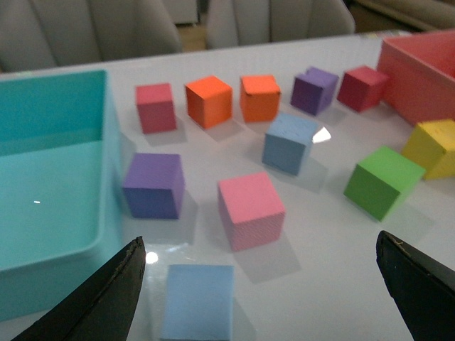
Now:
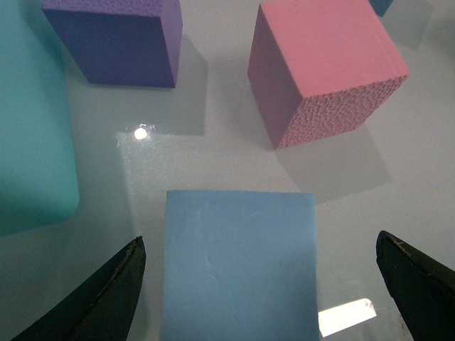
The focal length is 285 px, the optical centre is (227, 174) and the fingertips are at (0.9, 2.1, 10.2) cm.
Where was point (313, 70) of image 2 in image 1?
[238, 210]
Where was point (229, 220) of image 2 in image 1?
[193, 279]
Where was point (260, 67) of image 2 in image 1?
[221, 208]
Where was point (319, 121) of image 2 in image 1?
[250, 235]
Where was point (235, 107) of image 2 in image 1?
[212, 228]
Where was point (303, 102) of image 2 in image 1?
[234, 226]
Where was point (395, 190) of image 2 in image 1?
[304, 274]
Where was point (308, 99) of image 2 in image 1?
[236, 224]
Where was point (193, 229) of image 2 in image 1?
[176, 282]
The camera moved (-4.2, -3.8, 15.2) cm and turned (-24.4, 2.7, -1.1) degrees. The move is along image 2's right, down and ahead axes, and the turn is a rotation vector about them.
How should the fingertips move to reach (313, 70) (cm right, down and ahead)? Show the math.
Match in image 1: (238, 210)
Lens distortion: small
Corrected for the turn = (238, 210) rotated by (24.4, -2.7, 1.1) degrees = (225, 86)
Disparity in x = 225 - 313 = -88 px
Pixels from centre = 225 - 227 = -2 px
Depth = (focal length * move right - pixels from centre * move ahead) / disparity = (285 * (-4.2) - (-2) * 15.2) / (-88) = (-1197 - (-30.4)) / (-88) = -1166.6 / (-88) = 13.3 cm
Right of the camera = (x - centre x) * depth / focal length = (313 - 227) * 13.3 / 285 = 4.0 cm
Down from the camera = (y - centre y) * depth / focal length = (70 - 174) * 13.3 / 285 = -4.9 cm
From the fingertips = (right, down, depth) - fingertips = (4.0, -4.9, 13.3) - (0.9, 2.1, 10.2) = (3.1, -7.0, 3.1) cm
Between the fingers? no
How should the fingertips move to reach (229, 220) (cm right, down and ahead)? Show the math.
Match in image 1: (193, 279)
Lens distortion: small
Corrected for the turn = (193, 279) rotated by (24.4, -2.7, 1.1) degrees = (181, 153)
Disparity in y = 153 - 220 = -67 px
Pixels from centre = 153 - 174 = -21 px
Depth = (focal length * move down - pixels from centre * move ahead) / disparity = (285 * (-3.8) - (-21) * 15.2) / (-67) = (-1083 - (-319.2)) / (-67) = -763.8 / (-67) = 11.4 cm
Right of the camera = (x - centre x) * depth / focal length = (229 - 227) * 11.4 / 285 = 0.1 cm
Down from the camera = (y - centre y) * depth / focal length = (220 - 174) * 11.4 / 285 = 1.8 cm
From the fingertips = (right, down, depth) - fingertips = (0.1, 1.8, 11.4) - (0.9, 2.1, 10.2) = (-0.8, -0.3, 1.2) cm
Between the fingers? maybe
